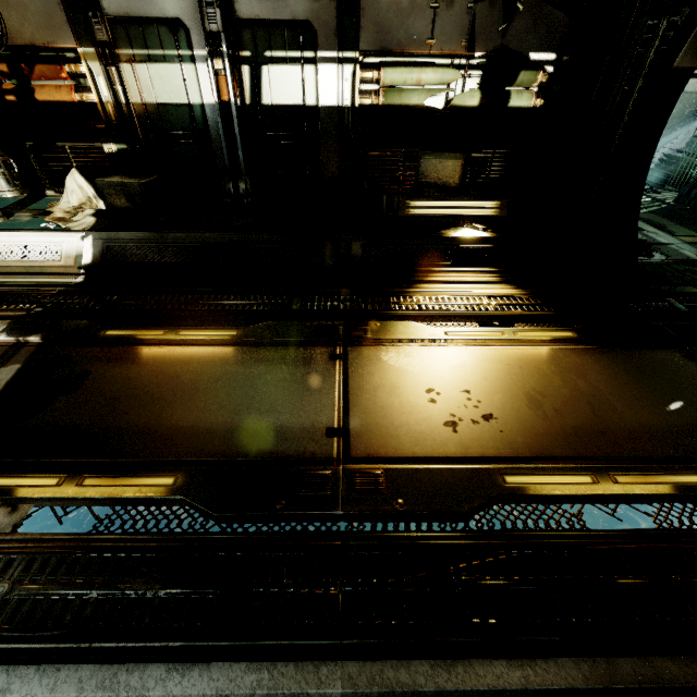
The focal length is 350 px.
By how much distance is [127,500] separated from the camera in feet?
7.42

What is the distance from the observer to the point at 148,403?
2945 mm

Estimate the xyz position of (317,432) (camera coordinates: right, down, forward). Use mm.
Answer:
(-242, 659, 2723)

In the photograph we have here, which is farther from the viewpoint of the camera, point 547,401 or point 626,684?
point 547,401

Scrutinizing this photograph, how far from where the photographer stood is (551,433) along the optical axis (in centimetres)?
274

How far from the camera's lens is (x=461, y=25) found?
4.95 metres

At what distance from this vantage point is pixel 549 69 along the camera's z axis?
5227 millimetres

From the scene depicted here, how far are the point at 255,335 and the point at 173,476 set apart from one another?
64.9 inches

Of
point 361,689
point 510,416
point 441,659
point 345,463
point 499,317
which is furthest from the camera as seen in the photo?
point 499,317

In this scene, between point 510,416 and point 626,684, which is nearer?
point 626,684

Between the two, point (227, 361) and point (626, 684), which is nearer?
point (626, 684)

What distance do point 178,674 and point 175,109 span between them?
6.88m

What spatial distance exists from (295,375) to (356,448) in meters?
0.98

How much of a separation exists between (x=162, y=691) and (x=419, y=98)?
6.93 m

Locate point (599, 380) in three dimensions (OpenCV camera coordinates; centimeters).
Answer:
(233, 30, 324)

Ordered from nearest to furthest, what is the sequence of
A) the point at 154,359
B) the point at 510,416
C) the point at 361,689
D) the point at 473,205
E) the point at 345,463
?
the point at 361,689
the point at 345,463
the point at 510,416
the point at 154,359
the point at 473,205

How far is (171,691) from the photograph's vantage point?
1571 millimetres

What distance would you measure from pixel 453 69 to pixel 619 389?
510cm

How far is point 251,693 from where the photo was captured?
1568 mm

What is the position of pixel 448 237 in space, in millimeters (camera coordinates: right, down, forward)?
(1417, -1572, 4957)

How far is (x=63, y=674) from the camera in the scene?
5.28 feet

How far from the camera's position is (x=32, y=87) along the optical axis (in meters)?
5.41

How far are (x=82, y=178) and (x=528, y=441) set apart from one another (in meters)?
7.11
